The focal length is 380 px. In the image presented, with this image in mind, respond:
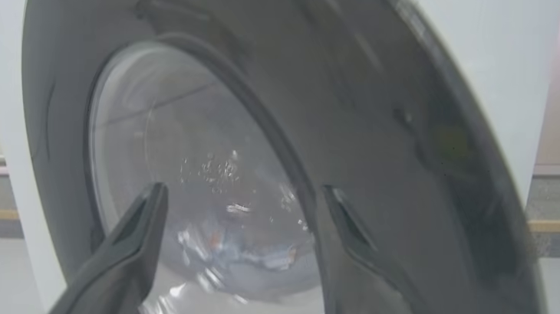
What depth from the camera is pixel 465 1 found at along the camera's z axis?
34.4 cm

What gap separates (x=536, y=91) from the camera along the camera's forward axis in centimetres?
36.0

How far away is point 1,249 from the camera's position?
114.6 centimetres

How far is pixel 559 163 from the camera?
135.0 cm

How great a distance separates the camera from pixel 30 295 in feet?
3.067

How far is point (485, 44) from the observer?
35.3 centimetres

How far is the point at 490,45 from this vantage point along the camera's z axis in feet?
1.156

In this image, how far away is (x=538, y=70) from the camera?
1.164 feet
